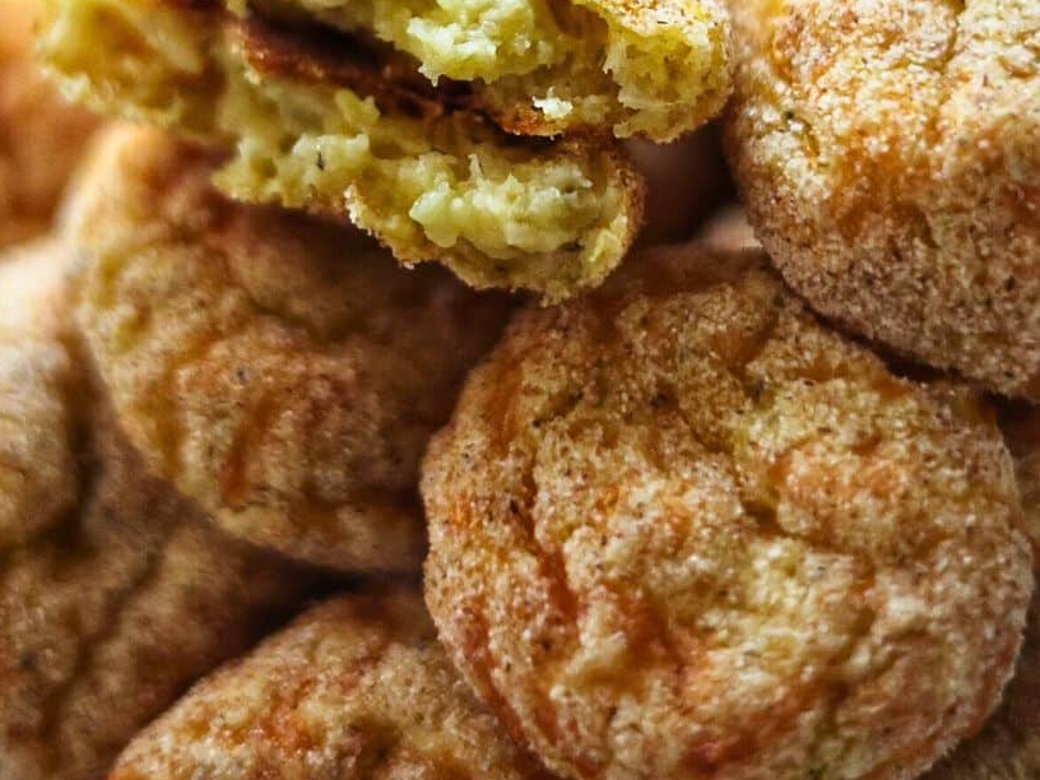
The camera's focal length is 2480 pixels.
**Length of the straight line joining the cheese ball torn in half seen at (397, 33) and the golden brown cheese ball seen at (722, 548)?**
50 mm or so.

